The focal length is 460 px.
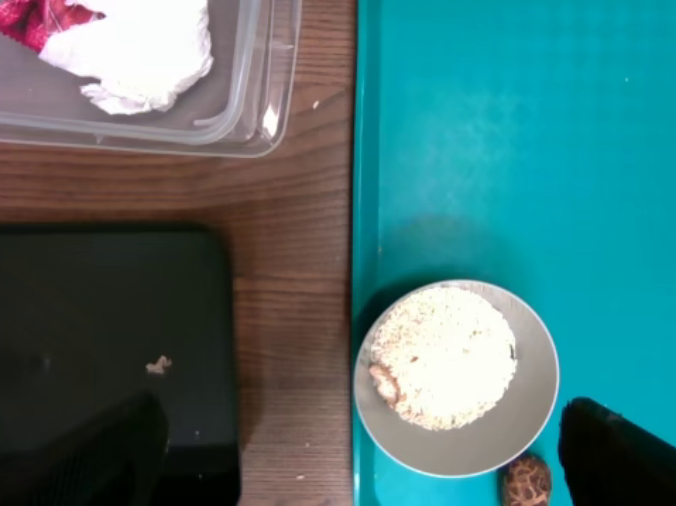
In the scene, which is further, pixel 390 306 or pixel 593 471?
pixel 390 306

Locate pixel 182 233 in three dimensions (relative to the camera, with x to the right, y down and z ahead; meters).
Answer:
(-0.098, -0.012, 0.298)

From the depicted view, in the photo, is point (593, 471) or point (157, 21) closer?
point (593, 471)

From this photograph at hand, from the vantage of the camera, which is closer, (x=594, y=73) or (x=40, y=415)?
(x=594, y=73)

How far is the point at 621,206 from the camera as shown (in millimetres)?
295

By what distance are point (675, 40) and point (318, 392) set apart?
1.085 ft

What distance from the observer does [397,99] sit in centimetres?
28.7

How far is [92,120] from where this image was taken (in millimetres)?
290

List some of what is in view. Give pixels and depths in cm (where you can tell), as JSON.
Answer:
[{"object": "crumb", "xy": [158, 367], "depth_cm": 30.7}, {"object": "black tray", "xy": [54, 350], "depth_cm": 30.6}, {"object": "red-and-white wrapper", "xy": [110, 33], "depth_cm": 24.0}, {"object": "teal tray", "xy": [590, 167], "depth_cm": 29.2}, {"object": "small white bowl", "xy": [456, 378], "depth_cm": 29.2}, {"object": "clear tub", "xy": [251, 83]}]

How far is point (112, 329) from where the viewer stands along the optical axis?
0.998 ft

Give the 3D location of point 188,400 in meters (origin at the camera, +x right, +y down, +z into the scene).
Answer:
(-0.099, 0.099, 0.310)

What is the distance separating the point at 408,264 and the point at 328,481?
6.42 inches

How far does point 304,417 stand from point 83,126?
0.769 ft

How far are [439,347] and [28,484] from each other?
254mm

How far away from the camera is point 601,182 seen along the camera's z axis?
0.293m

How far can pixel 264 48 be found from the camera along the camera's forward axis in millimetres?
281

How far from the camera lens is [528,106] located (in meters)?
0.287

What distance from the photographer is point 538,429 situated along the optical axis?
0.265 metres
